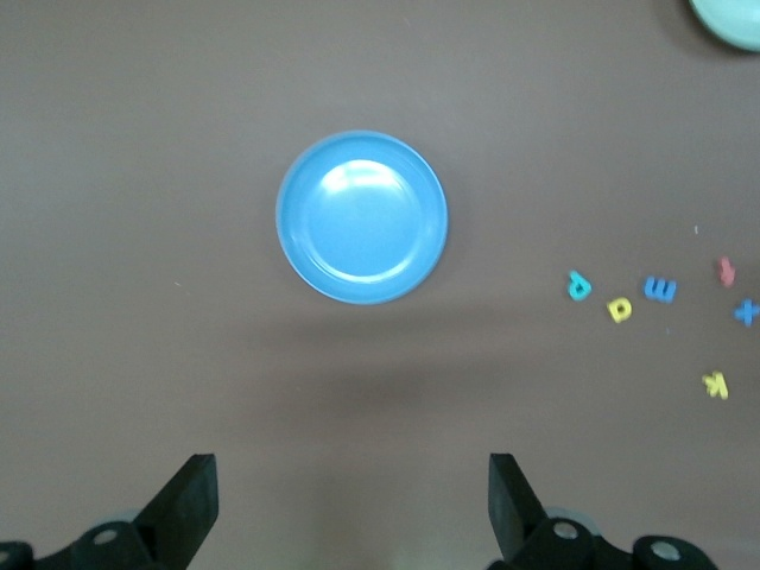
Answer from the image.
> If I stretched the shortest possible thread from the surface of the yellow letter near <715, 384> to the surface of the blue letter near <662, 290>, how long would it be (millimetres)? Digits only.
110
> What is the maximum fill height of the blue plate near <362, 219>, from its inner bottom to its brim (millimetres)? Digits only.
19
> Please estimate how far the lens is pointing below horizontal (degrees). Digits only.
81
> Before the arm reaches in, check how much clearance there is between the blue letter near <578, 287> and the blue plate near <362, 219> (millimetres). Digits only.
158
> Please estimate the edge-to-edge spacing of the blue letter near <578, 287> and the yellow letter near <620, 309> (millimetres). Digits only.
29
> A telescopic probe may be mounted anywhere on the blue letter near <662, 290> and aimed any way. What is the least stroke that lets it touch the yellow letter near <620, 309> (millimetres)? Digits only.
20
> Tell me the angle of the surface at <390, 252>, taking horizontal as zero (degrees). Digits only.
3
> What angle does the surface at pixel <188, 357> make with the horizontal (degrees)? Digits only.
0
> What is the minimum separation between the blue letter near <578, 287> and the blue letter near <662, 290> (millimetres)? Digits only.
65
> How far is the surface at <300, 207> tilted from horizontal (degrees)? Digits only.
20
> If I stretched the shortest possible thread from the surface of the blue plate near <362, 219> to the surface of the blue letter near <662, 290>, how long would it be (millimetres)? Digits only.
253
